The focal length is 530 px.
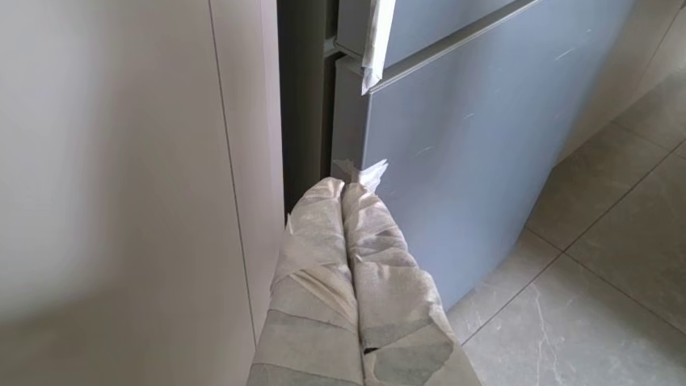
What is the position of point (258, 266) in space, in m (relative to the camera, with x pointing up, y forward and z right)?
(-0.095, 0.684, -0.112)

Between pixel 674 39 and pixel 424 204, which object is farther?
pixel 674 39

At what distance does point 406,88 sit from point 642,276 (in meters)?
1.147

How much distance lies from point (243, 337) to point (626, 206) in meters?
1.234

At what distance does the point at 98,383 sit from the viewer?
574 millimetres

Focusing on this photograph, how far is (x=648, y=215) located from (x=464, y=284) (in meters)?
0.693

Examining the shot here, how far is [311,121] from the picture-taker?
574mm

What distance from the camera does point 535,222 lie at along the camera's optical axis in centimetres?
148.3

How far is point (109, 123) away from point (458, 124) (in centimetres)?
41.0

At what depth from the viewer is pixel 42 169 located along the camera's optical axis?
1.232 feet

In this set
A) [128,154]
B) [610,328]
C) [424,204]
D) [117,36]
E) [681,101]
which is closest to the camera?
[117,36]

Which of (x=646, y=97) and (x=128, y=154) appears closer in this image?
(x=128, y=154)

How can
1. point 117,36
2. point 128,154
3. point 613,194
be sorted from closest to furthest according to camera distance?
1. point 117,36
2. point 128,154
3. point 613,194

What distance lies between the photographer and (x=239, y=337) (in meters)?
0.760

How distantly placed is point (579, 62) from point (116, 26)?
0.715 meters

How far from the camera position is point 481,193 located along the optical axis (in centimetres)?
88.4

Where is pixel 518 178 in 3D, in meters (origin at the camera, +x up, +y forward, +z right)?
(0.025, 0.975, 0.307)

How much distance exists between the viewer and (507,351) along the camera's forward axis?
1.205 meters

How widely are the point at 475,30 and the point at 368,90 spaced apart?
0.509ft

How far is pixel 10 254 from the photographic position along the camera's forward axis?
15.57 inches

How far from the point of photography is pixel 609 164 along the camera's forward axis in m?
1.667

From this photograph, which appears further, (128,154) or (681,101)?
(681,101)

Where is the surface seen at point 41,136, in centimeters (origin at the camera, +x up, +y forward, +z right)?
(4.0, 36.2, -21.5)
